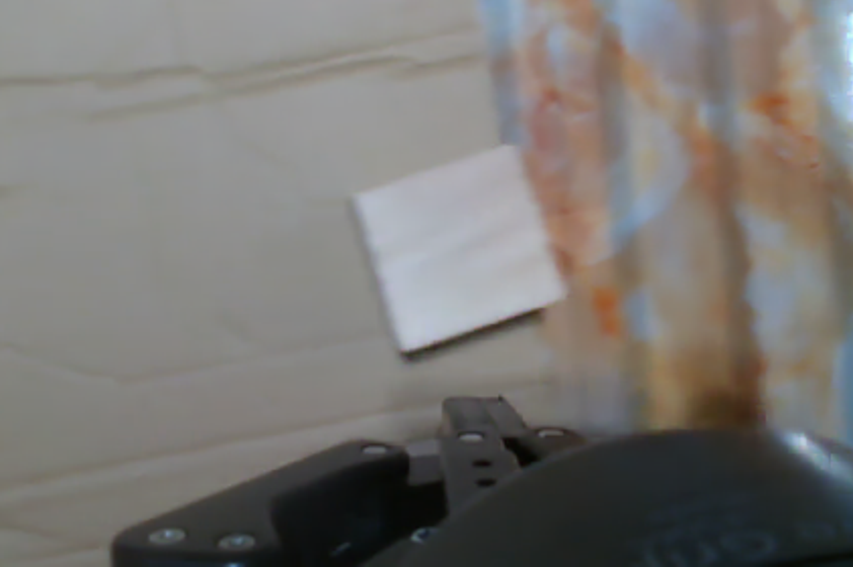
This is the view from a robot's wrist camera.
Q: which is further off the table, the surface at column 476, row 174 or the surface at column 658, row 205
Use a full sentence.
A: The one that's higher is the surface at column 476, row 174.
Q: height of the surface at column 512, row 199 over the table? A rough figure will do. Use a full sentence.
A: The surface at column 512, row 199 is 6 centimeters above the table.
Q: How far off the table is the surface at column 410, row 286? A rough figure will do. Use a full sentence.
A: Measured up from the table, the surface at column 410, row 286 is at 6 centimeters.
